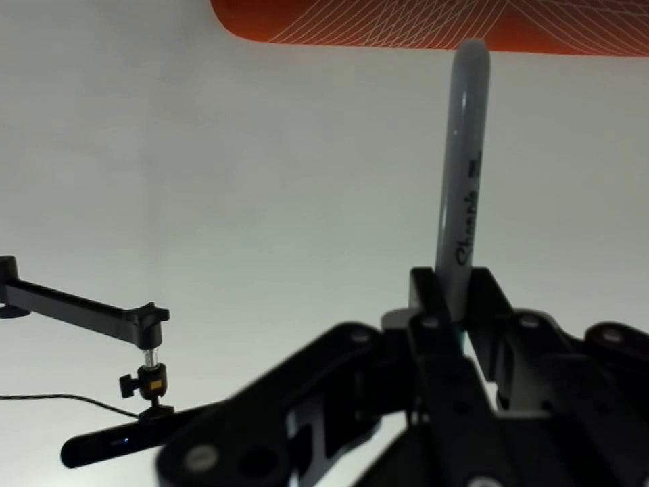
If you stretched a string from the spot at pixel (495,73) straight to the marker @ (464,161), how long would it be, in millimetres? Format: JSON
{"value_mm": 890}
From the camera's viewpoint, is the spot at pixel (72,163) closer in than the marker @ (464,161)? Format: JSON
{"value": false}
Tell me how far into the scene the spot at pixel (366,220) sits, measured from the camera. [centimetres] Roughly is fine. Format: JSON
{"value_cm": 103}
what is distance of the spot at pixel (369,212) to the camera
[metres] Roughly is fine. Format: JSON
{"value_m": 1.03}
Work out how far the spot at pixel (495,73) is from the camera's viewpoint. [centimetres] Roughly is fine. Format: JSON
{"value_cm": 93}
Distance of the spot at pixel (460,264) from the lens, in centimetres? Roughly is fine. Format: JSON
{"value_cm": 15}
